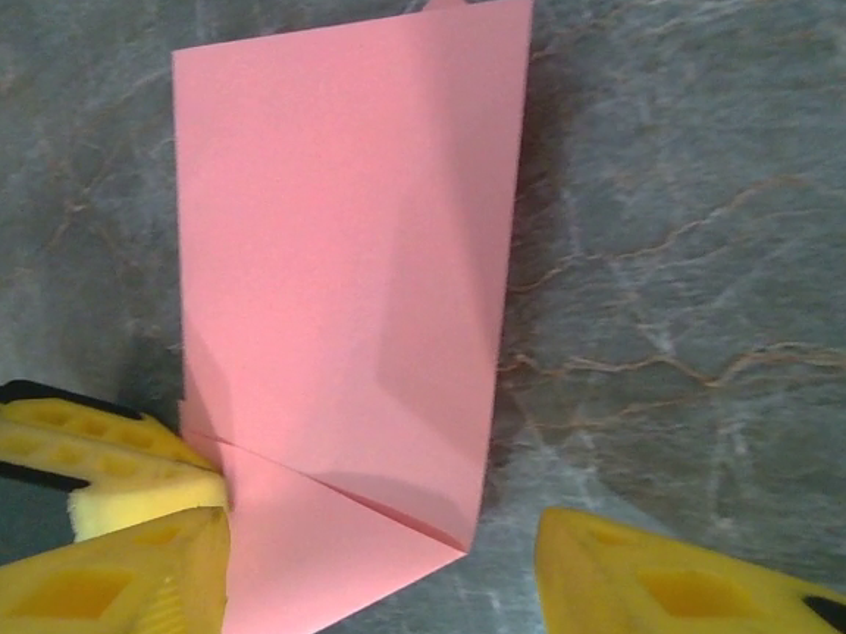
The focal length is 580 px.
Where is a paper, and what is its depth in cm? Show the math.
Position in the image: (348, 151)
Edge pixels: (352, 23), (366, 606)
Size in the image = √((366 - 352)² + (606 - 23)²) = 583 px
True size ≈ 13.2 cm
Distance from the camera = focal length × true size / size in the image = 580 × 13.2 / 583 = 13.1 cm
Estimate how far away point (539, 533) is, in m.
0.091
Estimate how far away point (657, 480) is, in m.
0.100
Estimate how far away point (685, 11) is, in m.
0.092
